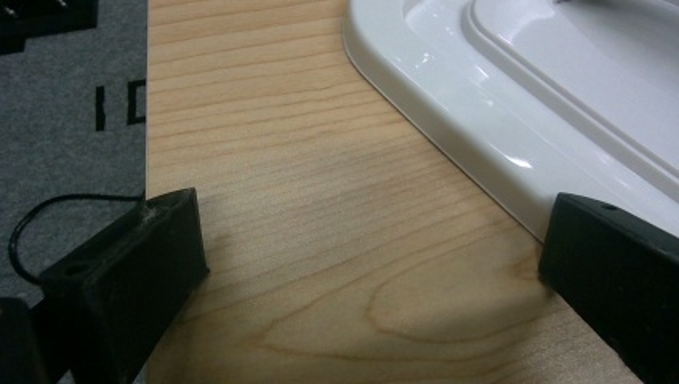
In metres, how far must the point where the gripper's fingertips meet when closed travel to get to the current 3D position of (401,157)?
0.022

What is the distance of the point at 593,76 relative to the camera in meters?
0.128

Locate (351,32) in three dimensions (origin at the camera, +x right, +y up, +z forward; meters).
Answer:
(0.004, 0.058, 0.125)

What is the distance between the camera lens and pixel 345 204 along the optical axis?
0.107 metres

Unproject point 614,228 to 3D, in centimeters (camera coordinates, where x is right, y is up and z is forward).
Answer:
(5.2, -0.7, 6.5)

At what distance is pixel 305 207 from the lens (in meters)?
0.107

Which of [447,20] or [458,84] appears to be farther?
[447,20]

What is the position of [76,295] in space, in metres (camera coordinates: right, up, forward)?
(-0.040, -0.016, 0.052)

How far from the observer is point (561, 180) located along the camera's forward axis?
3.84 inches

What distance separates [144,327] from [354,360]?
0.051m

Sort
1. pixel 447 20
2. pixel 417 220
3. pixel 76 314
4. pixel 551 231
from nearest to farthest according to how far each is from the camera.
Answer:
pixel 76 314, pixel 551 231, pixel 417 220, pixel 447 20

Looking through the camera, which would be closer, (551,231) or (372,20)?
(551,231)

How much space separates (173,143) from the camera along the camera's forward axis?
0.380 ft

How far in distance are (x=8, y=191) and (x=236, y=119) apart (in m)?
0.987

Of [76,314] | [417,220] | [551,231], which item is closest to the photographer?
[76,314]

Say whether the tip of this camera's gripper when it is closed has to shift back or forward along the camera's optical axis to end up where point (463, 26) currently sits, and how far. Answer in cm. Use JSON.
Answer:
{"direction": "forward", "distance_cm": 1.9}

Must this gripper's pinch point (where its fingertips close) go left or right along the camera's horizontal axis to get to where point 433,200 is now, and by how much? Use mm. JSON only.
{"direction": "right", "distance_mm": 19}

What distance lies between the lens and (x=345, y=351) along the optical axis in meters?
0.090

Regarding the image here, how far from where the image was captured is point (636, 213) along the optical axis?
10.2 centimetres

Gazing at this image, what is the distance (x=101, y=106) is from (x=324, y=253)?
1037 mm

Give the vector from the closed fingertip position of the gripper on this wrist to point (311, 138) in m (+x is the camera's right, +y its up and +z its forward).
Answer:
(-0.019, 0.026, 0.004)

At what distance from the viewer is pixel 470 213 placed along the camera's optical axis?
4.17 inches

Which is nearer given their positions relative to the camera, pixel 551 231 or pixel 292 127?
pixel 551 231

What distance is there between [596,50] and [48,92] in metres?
1.195

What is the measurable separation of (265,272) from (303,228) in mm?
17

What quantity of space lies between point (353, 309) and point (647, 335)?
0.061 metres

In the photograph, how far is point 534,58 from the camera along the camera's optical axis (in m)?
0.130
